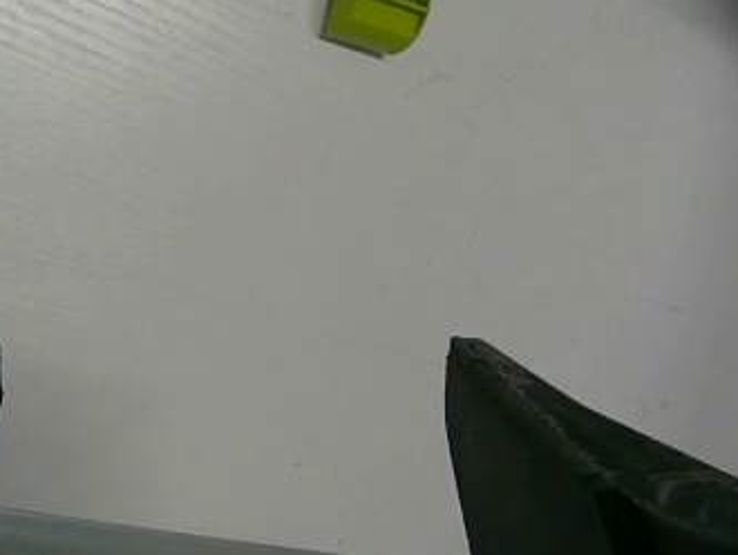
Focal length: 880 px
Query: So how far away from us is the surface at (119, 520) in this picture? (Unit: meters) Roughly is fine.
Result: Around 0.33 m
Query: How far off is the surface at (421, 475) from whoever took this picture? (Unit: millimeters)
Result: Around 409 mm
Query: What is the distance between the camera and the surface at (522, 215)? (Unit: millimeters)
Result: Around 414 mm
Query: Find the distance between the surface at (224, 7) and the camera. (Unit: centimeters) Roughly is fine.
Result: Around 31 cm
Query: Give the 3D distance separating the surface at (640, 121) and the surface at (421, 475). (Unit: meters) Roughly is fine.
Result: Around 0.20 m
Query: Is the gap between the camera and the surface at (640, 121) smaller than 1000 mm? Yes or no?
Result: Yes
